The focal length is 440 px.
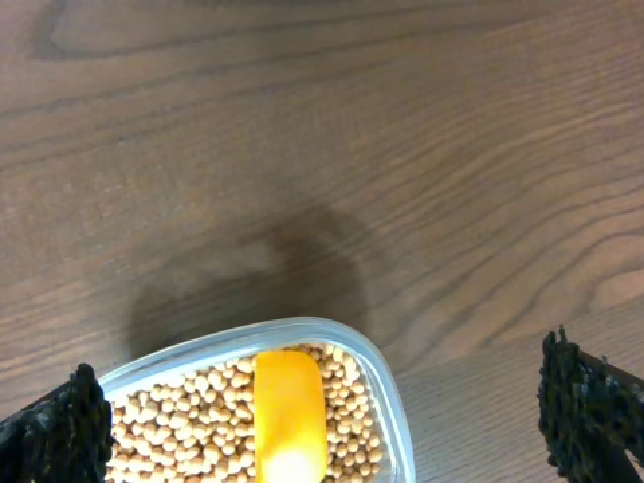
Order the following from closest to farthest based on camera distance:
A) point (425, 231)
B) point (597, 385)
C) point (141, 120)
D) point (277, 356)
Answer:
point (597, 385) < point (277, 356) < point (141, 120) < point (425, 231)

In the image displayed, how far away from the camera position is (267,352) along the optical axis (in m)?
0.21

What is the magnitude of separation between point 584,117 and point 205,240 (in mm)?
265

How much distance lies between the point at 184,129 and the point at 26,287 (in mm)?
135

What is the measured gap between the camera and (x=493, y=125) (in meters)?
0.29

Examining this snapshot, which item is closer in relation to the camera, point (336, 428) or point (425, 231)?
point (336, 428)

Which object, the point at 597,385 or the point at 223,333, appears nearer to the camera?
the point at 597,385

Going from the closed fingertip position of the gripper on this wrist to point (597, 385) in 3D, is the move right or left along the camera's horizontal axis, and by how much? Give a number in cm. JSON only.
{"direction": "right", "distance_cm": 5.2}

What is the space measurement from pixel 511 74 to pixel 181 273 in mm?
250

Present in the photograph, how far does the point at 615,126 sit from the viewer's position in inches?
11.88

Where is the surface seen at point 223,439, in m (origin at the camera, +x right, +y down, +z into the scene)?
(-0.049, 0.098, 0.213)

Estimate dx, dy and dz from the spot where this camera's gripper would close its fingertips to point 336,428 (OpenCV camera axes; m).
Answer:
(0.011, 0.061, 0.128)

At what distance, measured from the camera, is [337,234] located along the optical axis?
0.28m

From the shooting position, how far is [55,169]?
0.25 metres

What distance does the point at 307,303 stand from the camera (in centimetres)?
27.6

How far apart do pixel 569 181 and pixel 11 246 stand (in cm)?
35.9

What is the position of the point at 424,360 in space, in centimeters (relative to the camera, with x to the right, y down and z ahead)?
(6.7, 7.8, 28.8)

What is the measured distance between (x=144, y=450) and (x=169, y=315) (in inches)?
3.21

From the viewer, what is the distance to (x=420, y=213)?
284mm

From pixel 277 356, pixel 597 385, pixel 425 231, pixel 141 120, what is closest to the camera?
pixel 597 385

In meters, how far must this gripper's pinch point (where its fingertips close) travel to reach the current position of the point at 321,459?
0.11

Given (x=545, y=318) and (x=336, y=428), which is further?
(x=545, y=318)

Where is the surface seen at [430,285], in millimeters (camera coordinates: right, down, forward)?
(70, 28, 287)

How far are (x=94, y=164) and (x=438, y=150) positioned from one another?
214mm

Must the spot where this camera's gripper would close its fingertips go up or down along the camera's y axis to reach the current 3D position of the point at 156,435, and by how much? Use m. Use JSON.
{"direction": "down", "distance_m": 0.059}

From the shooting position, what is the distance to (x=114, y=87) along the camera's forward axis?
256mm

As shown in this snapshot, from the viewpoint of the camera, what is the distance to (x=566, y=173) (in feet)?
0.98
